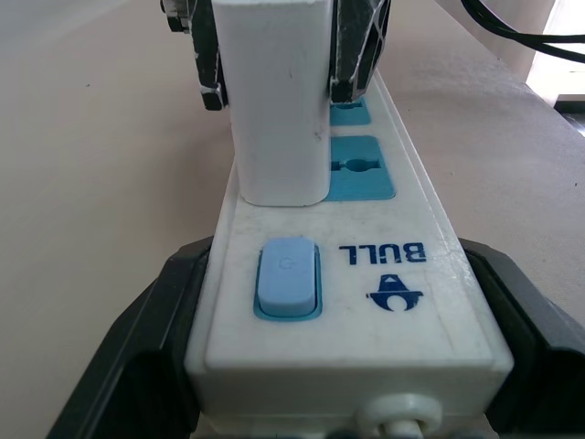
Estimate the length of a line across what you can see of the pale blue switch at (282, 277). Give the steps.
Actual size ≈ 1.0 cm
Edge pixels: (259, 277), (314, 277)
Apparent size = 314 - 259 = 55 px
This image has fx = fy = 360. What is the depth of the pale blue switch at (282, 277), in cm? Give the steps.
Depth = focal length * actual size / apparent size = 360 * 1.0 / 55 = 6.5 cm
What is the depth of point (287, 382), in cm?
6.0
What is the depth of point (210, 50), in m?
0.07
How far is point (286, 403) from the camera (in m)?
0.06
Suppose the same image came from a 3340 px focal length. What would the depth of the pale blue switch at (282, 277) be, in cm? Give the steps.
Depth = focal length * actual size / apparent size = 3340 * 1.0 / 55 = 60.7 cm
